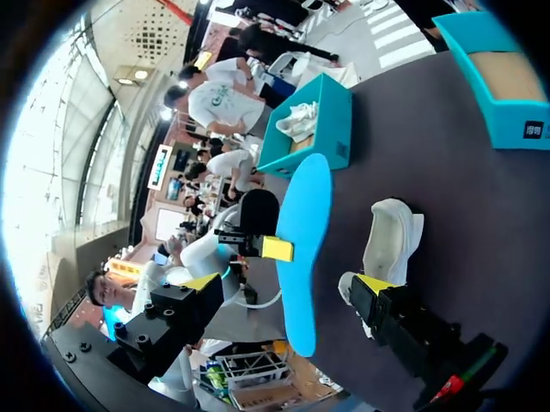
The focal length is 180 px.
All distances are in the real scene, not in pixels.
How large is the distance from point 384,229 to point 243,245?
25.3 cm

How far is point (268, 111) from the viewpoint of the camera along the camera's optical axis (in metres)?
1.420

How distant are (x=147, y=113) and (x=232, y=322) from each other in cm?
707.4

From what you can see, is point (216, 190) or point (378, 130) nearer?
point (378, 130)

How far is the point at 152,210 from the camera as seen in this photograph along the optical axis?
5.631m

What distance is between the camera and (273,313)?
0.676 metres

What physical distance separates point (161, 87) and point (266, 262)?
23.503ft

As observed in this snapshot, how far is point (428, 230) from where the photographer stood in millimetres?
280

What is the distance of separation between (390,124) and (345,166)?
0.182 metres

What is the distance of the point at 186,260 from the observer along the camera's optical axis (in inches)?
13.93

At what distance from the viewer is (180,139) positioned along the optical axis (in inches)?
235.97

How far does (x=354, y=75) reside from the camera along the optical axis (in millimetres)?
977

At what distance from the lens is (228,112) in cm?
121.1

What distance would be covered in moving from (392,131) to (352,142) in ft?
0.455

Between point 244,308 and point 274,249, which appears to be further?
point 244,308

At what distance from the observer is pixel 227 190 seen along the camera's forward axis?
2688 millimetres

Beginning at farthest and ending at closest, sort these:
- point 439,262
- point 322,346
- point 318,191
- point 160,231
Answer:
1. point 160,231
2. point 322,346
3. point 439,262
4. point 318,191

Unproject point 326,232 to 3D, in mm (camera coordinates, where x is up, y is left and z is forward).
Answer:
(-20, -37, 169)

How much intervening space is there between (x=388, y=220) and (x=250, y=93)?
5.163ft

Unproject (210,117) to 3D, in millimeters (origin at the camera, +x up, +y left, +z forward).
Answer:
(703, 571, 1132)

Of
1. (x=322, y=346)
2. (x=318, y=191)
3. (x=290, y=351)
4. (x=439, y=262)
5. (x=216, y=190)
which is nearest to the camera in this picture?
(x=318, y=191)

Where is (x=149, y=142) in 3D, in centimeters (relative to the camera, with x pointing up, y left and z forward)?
(273.9, 551.0, 531.1)

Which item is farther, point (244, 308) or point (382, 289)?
point (244, 308)
